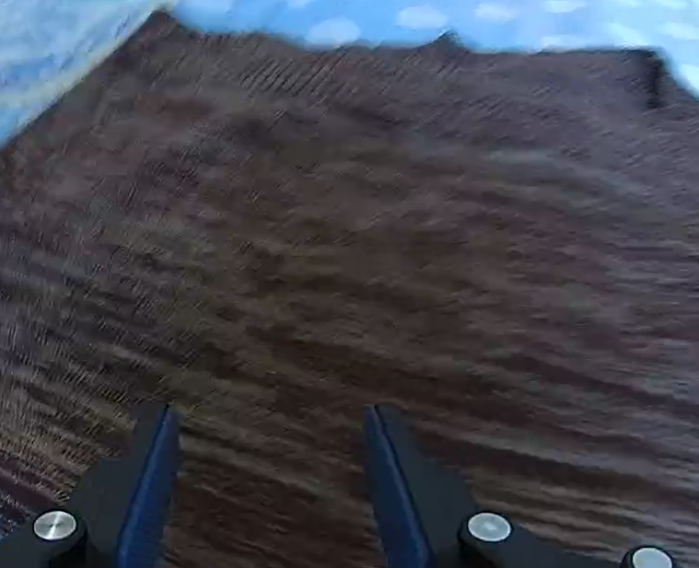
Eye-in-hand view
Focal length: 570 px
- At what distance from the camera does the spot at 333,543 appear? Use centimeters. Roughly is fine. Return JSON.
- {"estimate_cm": 12}
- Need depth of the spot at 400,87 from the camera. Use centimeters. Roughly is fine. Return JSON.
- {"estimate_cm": 23}
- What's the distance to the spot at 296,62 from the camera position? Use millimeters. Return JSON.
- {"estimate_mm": 245}
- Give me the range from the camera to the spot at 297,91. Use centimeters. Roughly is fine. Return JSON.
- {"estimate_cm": 23}
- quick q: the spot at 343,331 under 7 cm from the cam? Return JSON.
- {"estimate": false}
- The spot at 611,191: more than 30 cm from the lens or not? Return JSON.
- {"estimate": false}
